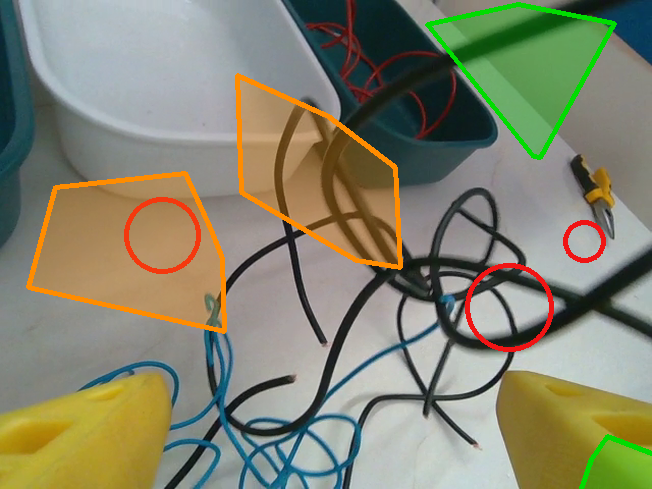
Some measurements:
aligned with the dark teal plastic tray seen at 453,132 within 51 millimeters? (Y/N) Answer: N
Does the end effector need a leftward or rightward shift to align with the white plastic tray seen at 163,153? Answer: left
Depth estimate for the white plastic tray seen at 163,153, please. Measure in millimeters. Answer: 190
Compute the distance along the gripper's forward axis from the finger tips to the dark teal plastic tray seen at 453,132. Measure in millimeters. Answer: 317
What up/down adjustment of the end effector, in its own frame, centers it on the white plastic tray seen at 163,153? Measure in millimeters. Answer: 29 up
